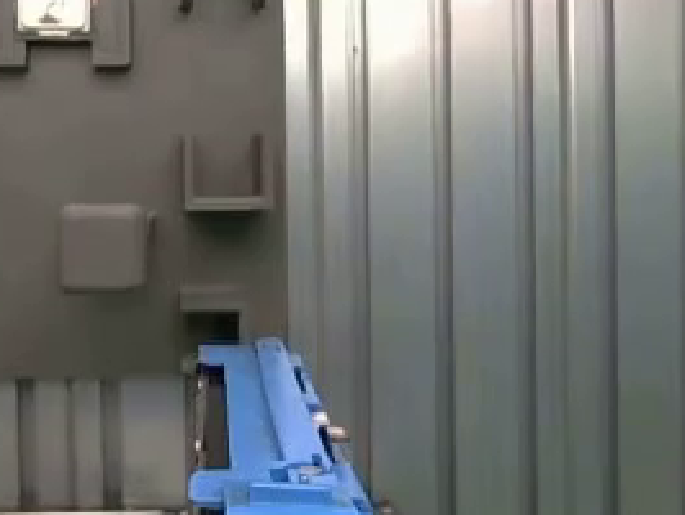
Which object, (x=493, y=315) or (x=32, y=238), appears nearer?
(x=32, y=238)

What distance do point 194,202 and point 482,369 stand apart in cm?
16.4

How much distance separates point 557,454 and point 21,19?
0.321 metres

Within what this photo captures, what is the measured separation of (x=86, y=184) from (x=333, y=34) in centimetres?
13.4

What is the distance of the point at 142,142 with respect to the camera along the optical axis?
45.7 cm

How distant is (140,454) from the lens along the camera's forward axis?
475 millimetres

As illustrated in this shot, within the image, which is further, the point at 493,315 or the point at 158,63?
the point at 493,315

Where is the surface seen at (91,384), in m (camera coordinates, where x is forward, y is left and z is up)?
(0.469, 0.117, -0.059)

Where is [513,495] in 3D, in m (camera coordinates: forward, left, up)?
(0.505, -0.079, -0.112)

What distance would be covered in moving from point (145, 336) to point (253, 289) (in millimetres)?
54

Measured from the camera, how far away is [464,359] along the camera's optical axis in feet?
1.627

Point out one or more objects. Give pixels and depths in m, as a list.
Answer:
- grey fixture plate (60, 137): 0.451 m

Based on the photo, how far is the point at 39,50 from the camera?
446 mm

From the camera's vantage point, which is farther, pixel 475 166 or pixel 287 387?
pixel 475 166

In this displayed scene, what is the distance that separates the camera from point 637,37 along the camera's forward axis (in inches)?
19.56

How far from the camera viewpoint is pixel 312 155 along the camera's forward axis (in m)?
0.478

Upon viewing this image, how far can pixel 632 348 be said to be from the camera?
19.99 inches

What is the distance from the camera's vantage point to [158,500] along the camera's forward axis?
477 millimetres
